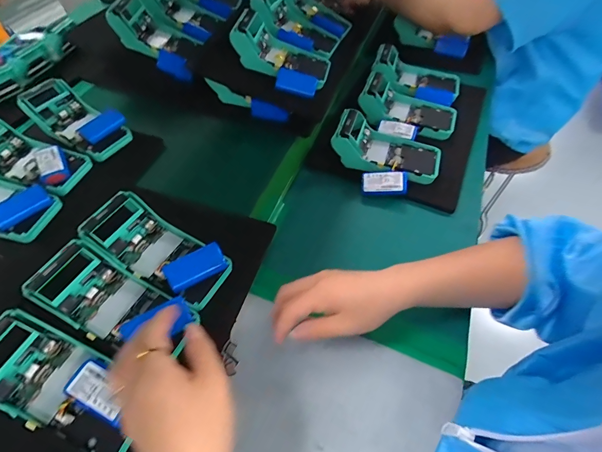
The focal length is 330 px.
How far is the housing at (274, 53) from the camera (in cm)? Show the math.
Edge pixels: (232, 28), (322, 87)
Physical size ≈ 18.6 cm
Size in pixels = √((322 - 232)² + (87 - 28)²) = 108 px
Distance from the camera = focal length × physical size / size in pixels = 330 × 18.6 / 108 = 56.8 cm
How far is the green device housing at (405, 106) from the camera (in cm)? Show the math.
Edge pixels: (361, 91), (451, 135)
Physical size ≈ 17.7 cm
Size in pixels = √((451 - 361)² + (135 - 91)²) = 100 px
Distance from the camera = focal length × physical size / size in pixels = 330 × 17.7 / 100 = 58.4 cm
